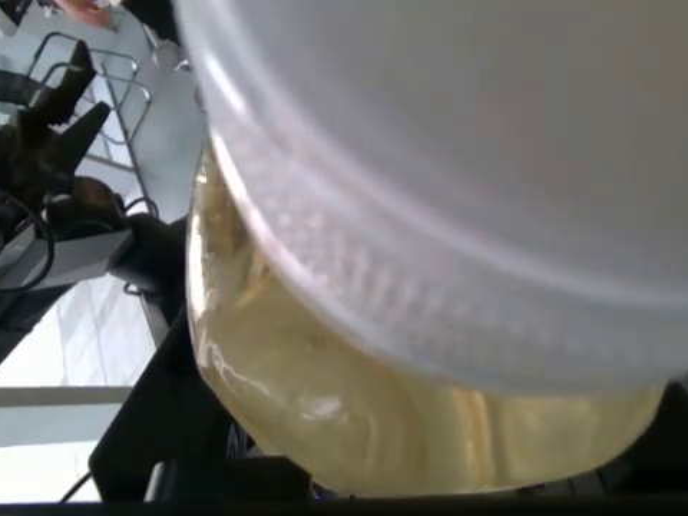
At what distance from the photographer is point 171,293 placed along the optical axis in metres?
0.594

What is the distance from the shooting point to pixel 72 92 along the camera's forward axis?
51.0 centimetres

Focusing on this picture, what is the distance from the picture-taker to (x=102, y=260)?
1.727 feet

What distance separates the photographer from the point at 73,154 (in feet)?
1.543

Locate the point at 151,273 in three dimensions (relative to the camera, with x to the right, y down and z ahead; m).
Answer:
(-0.241, 0.019, 0.580)

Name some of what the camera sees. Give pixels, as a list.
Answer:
- bottle (353, 374)

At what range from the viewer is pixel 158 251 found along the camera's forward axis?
1.897 ft

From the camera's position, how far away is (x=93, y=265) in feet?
1.704

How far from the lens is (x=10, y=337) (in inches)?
20.67

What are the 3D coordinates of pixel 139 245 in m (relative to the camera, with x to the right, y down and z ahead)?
(-0.247, -0.015, 0.562)

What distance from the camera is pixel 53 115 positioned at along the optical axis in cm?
50.0
